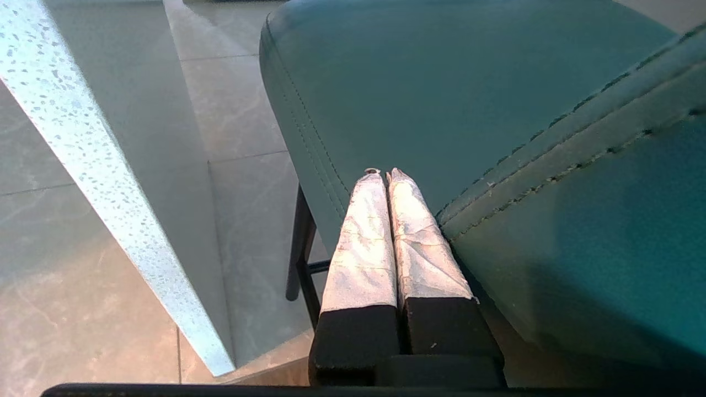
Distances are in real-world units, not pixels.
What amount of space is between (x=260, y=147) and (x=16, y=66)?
0.93 m

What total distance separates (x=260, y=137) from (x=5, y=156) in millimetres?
677

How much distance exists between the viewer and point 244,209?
0.94m

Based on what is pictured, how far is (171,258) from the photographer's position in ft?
1.19

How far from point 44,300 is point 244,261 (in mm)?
397

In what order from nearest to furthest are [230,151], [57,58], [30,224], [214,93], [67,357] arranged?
[57,58] → [67,357] → [30,224] → [230,151] → [214,93]

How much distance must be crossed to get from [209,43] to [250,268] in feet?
3.43

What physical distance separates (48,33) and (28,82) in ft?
0.11

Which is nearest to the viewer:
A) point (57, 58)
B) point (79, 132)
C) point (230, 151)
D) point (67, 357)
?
point (57, 58)

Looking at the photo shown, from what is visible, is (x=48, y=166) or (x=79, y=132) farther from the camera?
(x=48, y=166)

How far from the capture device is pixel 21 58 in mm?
192

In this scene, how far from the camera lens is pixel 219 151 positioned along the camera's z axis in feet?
3.55

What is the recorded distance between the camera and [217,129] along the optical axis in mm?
1147

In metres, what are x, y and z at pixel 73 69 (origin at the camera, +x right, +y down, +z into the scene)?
(-0.165, -0.077, 0.206)

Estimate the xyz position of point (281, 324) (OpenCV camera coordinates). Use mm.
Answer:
(-156, 258, 750)

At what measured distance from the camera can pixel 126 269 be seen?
788mm

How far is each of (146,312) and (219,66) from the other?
40.01 inches

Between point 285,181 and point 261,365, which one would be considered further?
point 285,181

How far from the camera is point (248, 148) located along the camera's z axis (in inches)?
43.54

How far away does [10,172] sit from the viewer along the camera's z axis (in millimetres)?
925

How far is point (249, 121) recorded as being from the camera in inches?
47.00

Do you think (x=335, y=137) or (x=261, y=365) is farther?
(x=261, y=365)

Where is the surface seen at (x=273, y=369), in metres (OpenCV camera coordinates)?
(-0.158, 0.325, 0.689)
